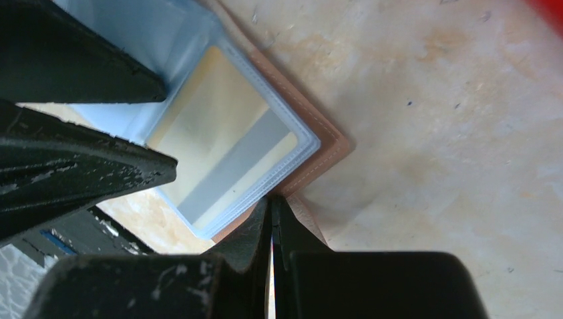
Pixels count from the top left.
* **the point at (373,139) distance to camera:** 0.124 m
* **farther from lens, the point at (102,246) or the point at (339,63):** the point at (102,246)
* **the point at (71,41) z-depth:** 0.111 m
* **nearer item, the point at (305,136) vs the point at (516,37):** the point at (516,37)
